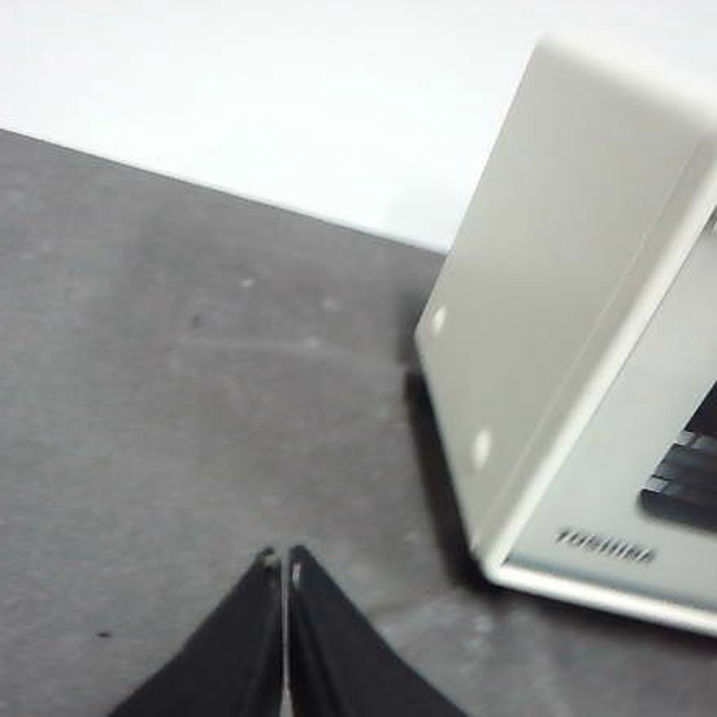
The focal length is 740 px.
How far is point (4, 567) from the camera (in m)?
0.260
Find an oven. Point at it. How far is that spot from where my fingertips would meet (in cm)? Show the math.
Where the fingertips would meet: pixel (291, 569), depth ≈ 12.3 cm
Oven: pixel (600, 343), depth ≈ 24.4 cm
Ahead = object depth - fingertip depth = 24.4 - 12.3 = 12.1 cm
Right of the fingertips ≈ 10.2 cm
Down from the fingertips ≈ -4.6 cm
Total distance = √(ahead² + right² + down²) = √(12.1² + 10.2² + (-4.6)²) = 16.5 cm
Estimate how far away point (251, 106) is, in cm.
64.5
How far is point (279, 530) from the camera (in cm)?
31.6
